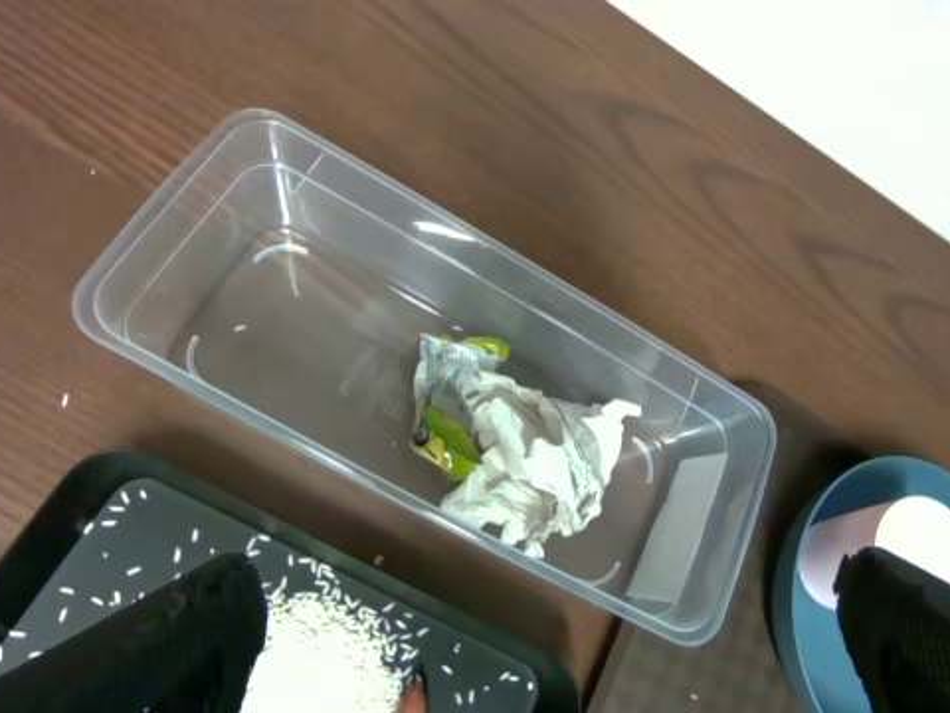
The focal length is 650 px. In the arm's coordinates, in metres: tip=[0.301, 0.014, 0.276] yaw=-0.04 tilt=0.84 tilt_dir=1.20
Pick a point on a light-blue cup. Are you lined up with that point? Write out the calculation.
Light-blue cup: pixel (887, 478)
Spot straight below the gripper: (362, 574)
Gap right in the picture ~ 0.340 m
Gap up in the picture ~ 0.067 m
Picture right, in the arm's axes = (cos(yaw), sin(yaw)) = (cos(-0.04), sin(-0.04)) = (0.999, -0.040)
Picture up, in the arm's axes = (-sin(yaw), cos(yaw)) = (0.040, 0.999)
Move = gap right * picture right + gap up * picture up = 0.340 * (0.999, -0.040) + 0.067 * (0.040, 0.999) = (0.342, 0.053) m
New position = tip + move = (0.301, 0.014) + (0.342, 0.053) = (0.643, 0.067) m
Length of the move = sqrt(0.342**2 + 0.053**2) = 0.346 m
Lined up (within 0.02 m)? 0.346 >= 0.02, so no
